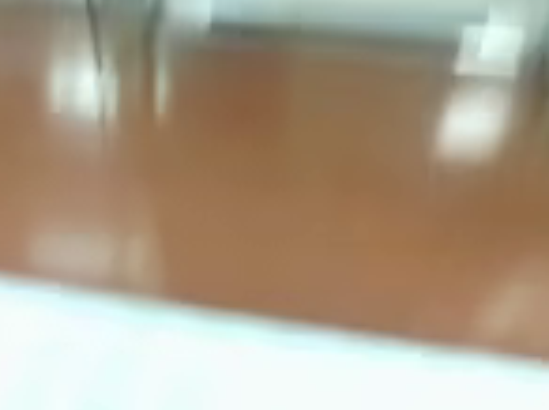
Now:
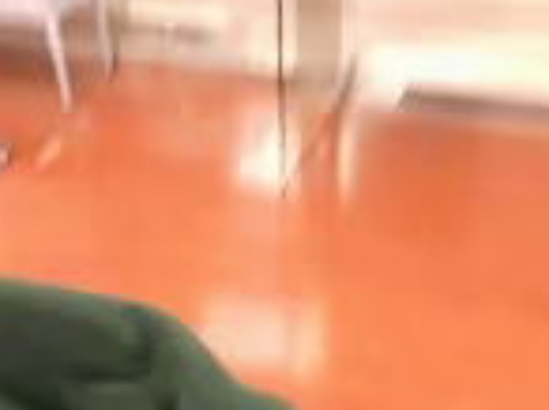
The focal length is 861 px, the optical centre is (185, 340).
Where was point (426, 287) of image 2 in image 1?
[246, 194]
